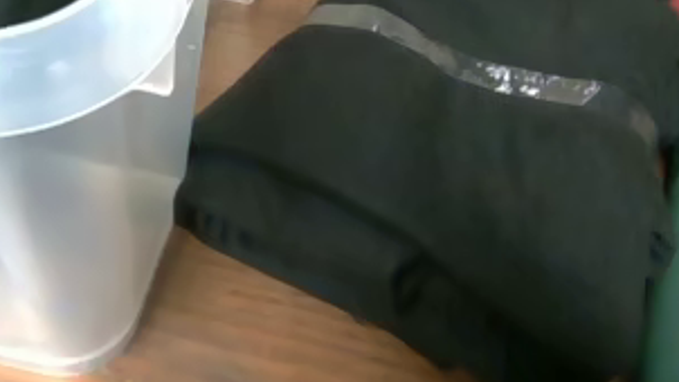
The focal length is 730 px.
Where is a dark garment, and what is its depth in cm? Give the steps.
Pixel: (448, 201)
Opposite edges: (277, 46), (669, 242)
Apparent span = sqrt((669 - 277)**2 + (242 - 46)**2) = 438 px
Real span ~ 13.0 cm
Depth = focal length * real span / apparent span = 730 * 13.0 / 438 = 21.7 cm
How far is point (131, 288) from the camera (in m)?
0.191
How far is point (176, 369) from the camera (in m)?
0.207
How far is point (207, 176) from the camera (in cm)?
21.3
